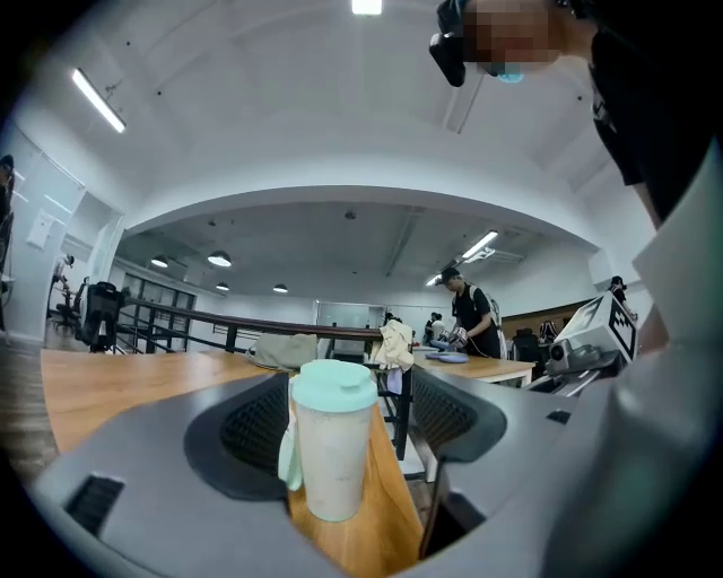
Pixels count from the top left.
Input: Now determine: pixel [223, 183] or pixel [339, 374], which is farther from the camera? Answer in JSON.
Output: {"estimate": "pixel [223, 183]"}
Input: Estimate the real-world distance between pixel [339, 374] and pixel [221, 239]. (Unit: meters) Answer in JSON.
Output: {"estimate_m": 5.60}
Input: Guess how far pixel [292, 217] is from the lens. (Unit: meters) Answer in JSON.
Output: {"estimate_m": 3.40}
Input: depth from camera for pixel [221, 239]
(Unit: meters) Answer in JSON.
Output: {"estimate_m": 3.95}
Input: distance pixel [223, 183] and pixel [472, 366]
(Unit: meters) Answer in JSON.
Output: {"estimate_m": 2.99}
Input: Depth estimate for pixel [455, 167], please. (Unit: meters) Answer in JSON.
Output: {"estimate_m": 1.34}
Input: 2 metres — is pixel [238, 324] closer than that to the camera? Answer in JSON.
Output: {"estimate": true}
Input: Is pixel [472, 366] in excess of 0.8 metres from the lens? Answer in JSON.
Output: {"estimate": true}
